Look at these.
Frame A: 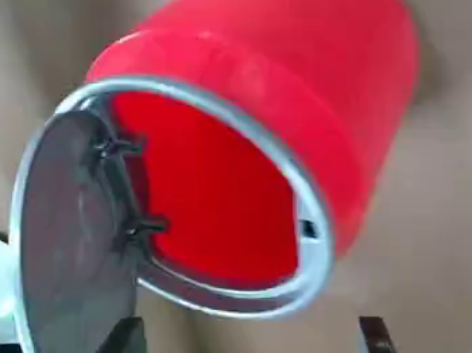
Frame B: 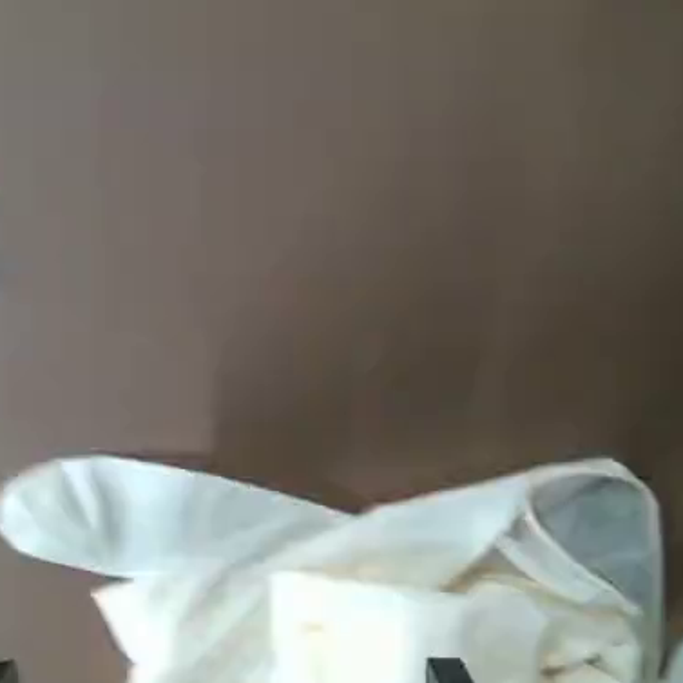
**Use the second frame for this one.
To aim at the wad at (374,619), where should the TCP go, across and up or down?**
right by 3.5 cm / up by 0.5 cm

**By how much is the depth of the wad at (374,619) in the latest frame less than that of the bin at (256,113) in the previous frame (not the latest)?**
6.3 cm

